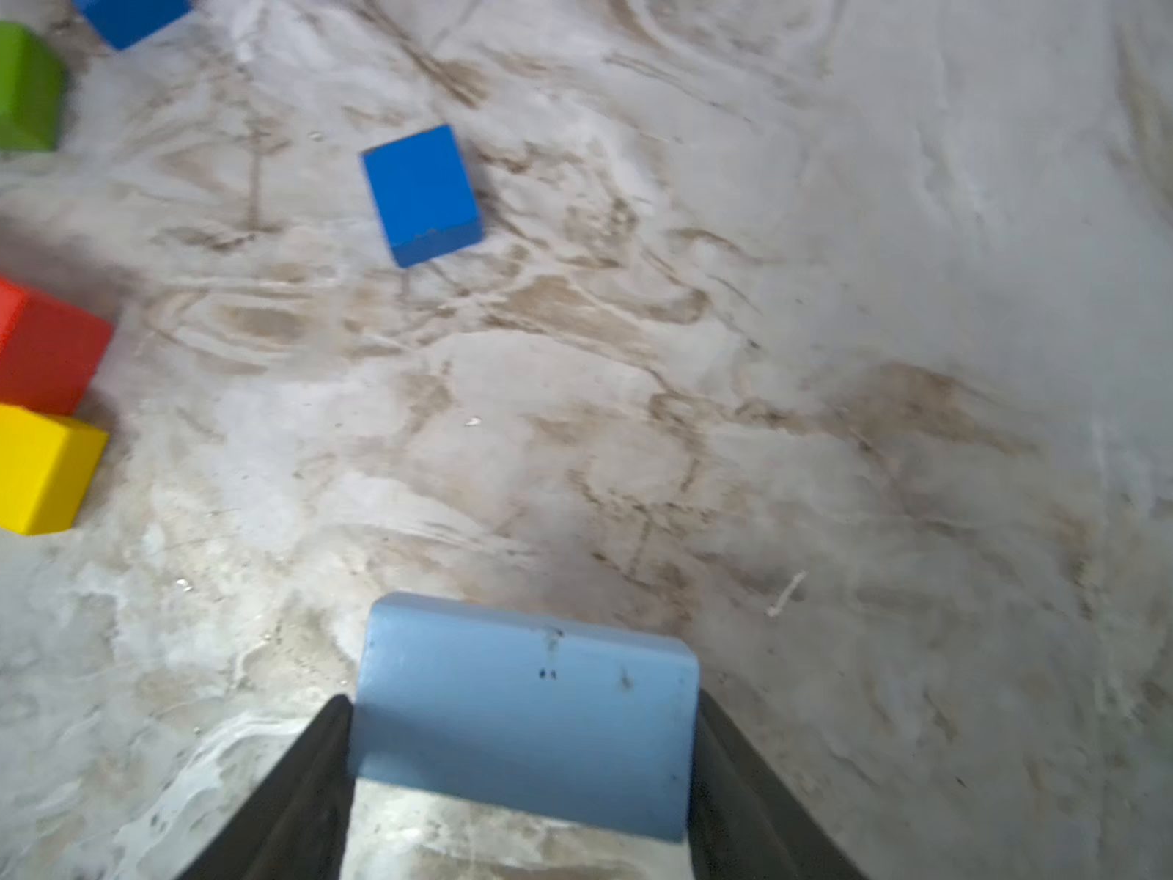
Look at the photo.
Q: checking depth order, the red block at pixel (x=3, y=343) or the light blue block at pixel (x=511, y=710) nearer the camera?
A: The light blue block
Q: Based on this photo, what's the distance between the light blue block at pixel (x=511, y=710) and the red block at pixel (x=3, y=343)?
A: 16 cm
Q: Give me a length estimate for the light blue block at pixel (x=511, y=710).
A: 6 cm
